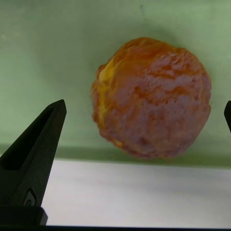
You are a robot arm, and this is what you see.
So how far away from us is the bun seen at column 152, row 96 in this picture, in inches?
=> 4.2 inches
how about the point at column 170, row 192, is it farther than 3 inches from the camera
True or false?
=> True
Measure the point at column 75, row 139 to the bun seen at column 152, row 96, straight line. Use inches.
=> 4.1 inches
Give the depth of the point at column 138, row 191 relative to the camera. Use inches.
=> 7.8 inches
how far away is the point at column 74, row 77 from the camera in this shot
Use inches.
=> 6.5 inches
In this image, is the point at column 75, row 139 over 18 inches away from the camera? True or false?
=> False
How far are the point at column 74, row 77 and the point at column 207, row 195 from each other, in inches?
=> 6.1 inches
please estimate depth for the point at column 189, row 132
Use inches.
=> 4.6 inches
